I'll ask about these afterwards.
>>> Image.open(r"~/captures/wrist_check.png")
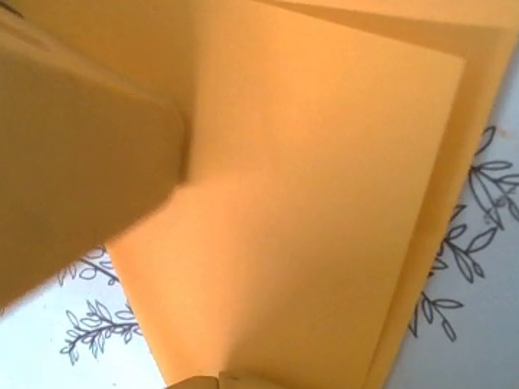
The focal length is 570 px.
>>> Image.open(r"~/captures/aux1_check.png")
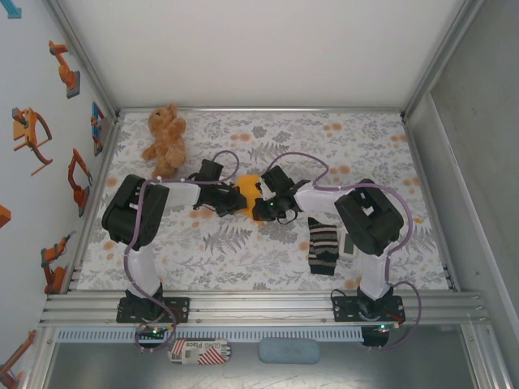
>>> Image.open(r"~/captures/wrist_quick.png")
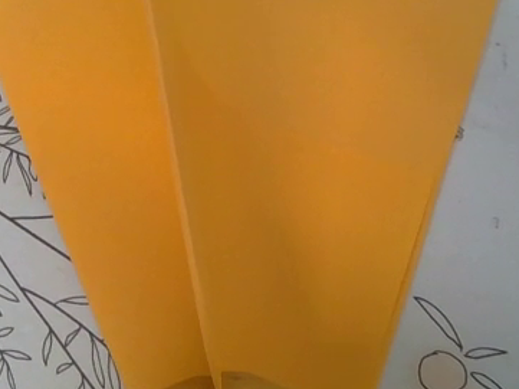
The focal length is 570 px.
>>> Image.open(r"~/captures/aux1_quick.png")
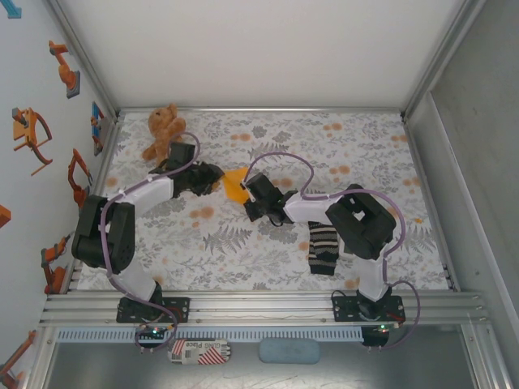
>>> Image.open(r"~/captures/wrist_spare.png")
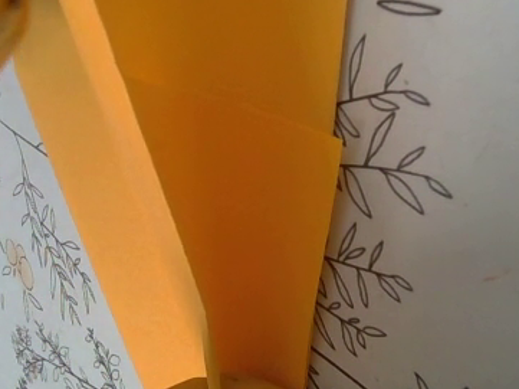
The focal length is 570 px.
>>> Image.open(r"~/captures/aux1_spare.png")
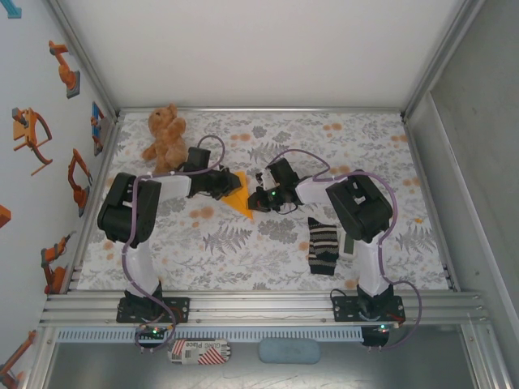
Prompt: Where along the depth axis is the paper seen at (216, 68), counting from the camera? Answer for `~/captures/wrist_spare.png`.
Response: 71 mm.

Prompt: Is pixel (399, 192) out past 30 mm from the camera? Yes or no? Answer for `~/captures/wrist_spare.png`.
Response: Yes.

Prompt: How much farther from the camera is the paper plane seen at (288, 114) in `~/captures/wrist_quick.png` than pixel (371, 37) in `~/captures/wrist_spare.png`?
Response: 43 mm.

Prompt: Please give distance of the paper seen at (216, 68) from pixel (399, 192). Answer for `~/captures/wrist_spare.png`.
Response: 27 mm.

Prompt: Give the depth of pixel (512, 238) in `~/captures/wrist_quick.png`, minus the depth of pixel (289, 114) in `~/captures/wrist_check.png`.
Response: 30 mm.

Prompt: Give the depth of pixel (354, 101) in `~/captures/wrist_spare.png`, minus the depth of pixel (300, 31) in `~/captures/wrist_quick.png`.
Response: -44 mm.

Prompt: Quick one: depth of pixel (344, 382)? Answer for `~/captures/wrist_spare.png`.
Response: 79 mm.

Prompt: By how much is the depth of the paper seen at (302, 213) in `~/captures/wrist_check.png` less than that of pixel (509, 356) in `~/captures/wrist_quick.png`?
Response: 23 mm.

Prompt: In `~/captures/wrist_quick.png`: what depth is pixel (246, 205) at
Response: 108 mm.

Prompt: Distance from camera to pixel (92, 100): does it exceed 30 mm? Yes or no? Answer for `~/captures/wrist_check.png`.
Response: Yes.

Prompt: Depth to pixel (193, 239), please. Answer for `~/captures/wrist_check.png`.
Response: 90 mm.

